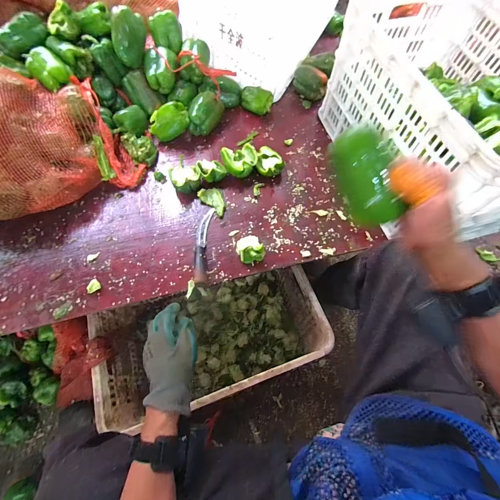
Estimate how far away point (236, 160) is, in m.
0.689
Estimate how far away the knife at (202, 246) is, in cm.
61.8
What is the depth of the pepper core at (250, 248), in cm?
60.4
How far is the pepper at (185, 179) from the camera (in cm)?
67.9
